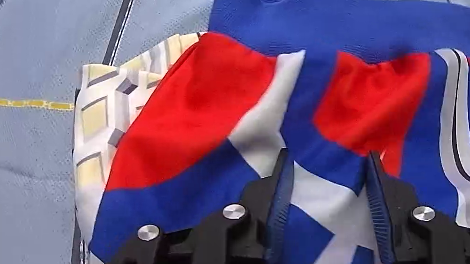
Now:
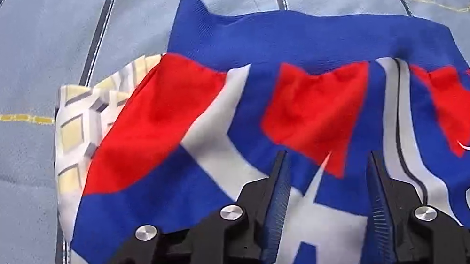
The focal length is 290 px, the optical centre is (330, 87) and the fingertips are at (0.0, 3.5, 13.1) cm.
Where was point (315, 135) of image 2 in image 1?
[371, 131]
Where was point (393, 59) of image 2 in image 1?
[453, 51]
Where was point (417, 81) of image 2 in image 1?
out of view
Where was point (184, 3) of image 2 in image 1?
out of view
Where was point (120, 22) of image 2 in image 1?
[146, 2]
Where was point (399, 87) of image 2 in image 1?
[458, 82]
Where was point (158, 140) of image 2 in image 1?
[196, 129]
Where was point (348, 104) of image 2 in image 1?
[408, 98]
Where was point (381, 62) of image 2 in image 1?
[441, 53]
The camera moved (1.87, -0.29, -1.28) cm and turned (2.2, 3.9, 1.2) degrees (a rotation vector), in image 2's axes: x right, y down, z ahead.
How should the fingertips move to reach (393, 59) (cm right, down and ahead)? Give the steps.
Match in image 1: (453, 51)
Lens distortion: too large to triangulate
Depth ≈ 17.1 cm
Right of the camera = (x - centre x) * depth / focal length = (393 - 330) * 17.1 / 290 = 3.7 cm
Down from the camera = (y - centre y) * depth / focal length = (59 - 87) * 17.1 / 290 = -1.7 cm
From the fingertips = (right, down, depth) - fingertips = (3.7, -1.7, 17.1) - (0.0, 3.5, 13.1) = (3.7, -5.2, 4.0) cm
Would the fingertips close on that exact spot? no
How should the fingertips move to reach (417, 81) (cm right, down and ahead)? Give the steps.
Match in image 1: out of view, so can't triangulate
Depth ≈ 17.9 cm
Right of the camera ≈ 5.6 cm
Down from the camera ≈ -0.3 cm
From the fingertips = (right, down, depth) - fingertips = (5.6, -0.3, 17.9) - (0.0, 3.5, 13.1) = (5.6, -3.8, 4.8) cm
Would the fingertips close on that exact spot? no
